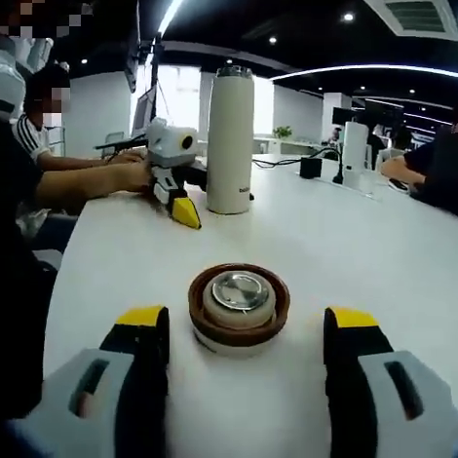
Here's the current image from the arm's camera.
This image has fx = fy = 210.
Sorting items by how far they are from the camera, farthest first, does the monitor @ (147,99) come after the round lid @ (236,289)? No.
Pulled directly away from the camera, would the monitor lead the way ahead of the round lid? Yes.
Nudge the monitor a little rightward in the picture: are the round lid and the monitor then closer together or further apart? Closer together.
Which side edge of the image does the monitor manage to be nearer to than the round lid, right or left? Left.
